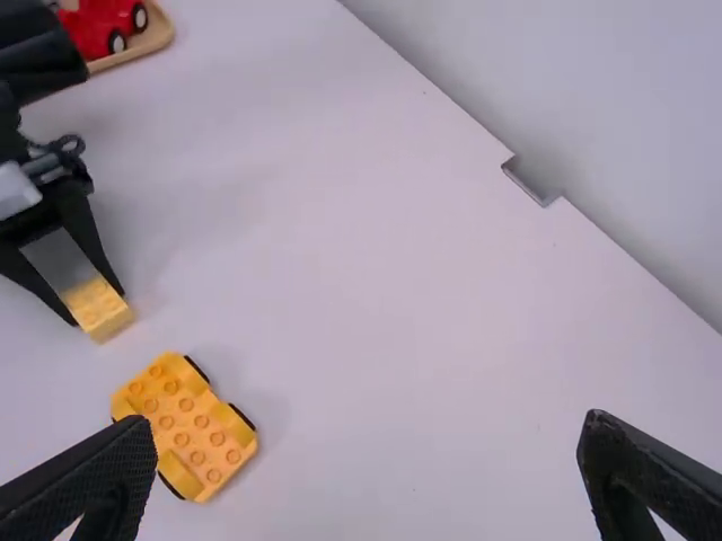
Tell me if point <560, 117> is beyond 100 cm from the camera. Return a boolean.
False
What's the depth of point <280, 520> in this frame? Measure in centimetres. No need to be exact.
29 cm.
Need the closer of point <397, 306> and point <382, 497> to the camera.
Point <382, 497>.
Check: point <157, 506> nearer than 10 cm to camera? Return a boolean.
False
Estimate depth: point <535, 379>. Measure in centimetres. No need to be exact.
36 cm.
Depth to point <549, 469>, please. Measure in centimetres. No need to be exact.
33 cm.
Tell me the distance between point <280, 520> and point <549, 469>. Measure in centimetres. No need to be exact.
20 cm.
